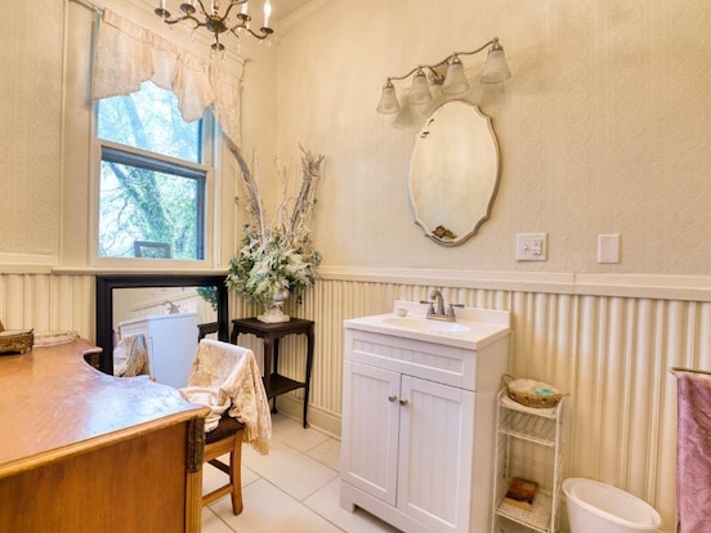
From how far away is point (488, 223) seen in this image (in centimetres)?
188

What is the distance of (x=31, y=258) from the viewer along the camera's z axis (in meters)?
1.80

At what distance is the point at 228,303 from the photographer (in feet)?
8.76

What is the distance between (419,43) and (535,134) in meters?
0.97

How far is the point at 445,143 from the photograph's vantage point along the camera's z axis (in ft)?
6.62

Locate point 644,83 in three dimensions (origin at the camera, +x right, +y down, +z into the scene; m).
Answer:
(1.23, -0.78, 1.50)

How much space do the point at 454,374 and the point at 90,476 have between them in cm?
121

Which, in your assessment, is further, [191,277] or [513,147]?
[191,277]

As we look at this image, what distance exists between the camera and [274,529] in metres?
1.61

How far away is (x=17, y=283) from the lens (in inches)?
68.8

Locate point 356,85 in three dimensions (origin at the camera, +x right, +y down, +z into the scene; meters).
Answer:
(0.00, -1.27, 2.47)

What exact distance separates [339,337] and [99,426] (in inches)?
68.7

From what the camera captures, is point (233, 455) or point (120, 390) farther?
point (233, 455)

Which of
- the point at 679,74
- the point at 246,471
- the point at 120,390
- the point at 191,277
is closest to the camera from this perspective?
the point at 120,390

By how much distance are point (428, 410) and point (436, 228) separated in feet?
3.31

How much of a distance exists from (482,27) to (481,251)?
48.0 inches

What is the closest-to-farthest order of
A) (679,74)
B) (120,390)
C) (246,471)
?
1. (120,390)
2. (679,74)
3. (246,471)

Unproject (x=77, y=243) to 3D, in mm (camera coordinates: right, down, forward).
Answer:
(-1556, -126, 1954)

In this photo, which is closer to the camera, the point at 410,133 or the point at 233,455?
the point at 233,455

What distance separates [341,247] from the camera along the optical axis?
2.54 metres

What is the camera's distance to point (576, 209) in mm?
1640

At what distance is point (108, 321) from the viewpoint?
203 centimetres

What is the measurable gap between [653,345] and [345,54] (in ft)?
8.25
